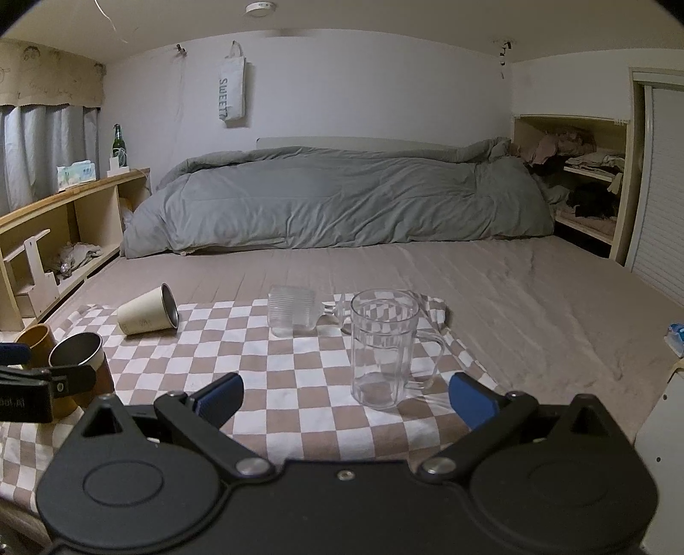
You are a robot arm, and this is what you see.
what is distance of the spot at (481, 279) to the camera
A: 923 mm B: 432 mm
A

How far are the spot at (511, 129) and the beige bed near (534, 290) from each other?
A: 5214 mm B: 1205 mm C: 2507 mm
B

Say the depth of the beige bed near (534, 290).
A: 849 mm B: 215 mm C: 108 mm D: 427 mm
A

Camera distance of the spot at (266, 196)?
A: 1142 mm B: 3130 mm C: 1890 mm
A

